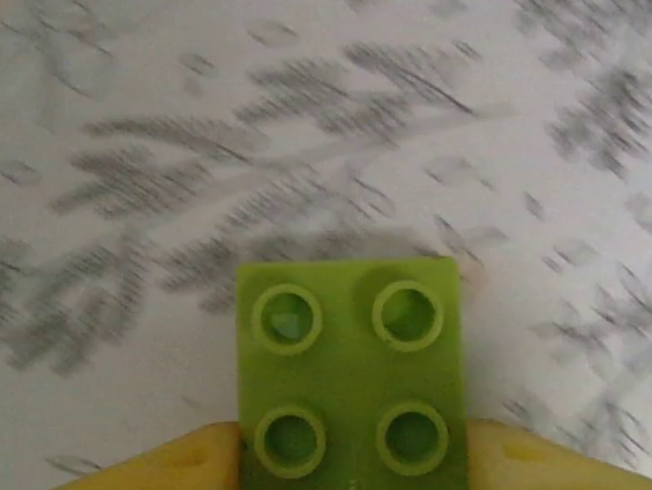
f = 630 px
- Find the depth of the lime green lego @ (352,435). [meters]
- 0.087 m
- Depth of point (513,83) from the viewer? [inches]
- 4.0 in
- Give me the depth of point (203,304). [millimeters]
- 101 mm
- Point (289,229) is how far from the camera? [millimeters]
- 101 mm
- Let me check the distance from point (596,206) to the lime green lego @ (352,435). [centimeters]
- 5.2 cm
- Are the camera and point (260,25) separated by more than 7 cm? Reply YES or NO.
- YES
